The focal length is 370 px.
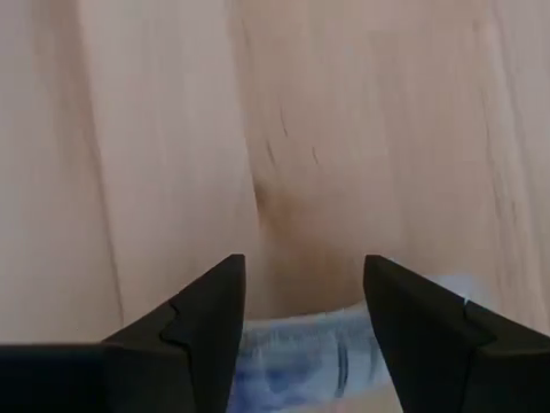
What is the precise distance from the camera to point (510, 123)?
13.2cm

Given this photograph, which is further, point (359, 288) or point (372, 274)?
point (359, 288)

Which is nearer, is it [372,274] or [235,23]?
[372,274]

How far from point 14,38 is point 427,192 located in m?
0.14

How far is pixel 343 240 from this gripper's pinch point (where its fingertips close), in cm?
2.2

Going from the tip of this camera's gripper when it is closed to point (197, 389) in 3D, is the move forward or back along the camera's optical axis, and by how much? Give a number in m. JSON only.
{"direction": "back", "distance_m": 0.045}

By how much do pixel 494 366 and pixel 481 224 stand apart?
89mm

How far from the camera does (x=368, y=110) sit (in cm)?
12.7

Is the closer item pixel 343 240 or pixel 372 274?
pixel 372 274

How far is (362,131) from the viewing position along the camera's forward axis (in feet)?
0.41

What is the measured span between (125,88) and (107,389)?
10.5 centimetres

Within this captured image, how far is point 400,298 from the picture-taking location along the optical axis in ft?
0.27

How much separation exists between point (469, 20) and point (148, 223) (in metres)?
0.13

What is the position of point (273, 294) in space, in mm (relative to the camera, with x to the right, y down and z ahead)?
(-1, 29, 121)

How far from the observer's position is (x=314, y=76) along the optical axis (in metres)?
0.13

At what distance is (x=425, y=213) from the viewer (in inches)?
5.02

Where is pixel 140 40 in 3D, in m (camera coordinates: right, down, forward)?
(-0.044, -0.054, 0.120)

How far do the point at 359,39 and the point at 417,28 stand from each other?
0.02 m

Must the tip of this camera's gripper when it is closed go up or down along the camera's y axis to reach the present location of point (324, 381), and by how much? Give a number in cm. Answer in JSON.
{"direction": "down", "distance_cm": 3.2}

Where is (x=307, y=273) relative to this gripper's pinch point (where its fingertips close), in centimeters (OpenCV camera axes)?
(0.1, 0.2, 1.3)

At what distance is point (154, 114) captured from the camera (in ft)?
0.39

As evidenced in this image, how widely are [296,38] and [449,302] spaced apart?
0.315ft

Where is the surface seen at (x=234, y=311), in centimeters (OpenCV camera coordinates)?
(-1.0, 2.5, 8.9)

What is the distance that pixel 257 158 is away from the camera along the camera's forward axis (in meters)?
0.12

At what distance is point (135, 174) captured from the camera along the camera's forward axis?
11.8 cm
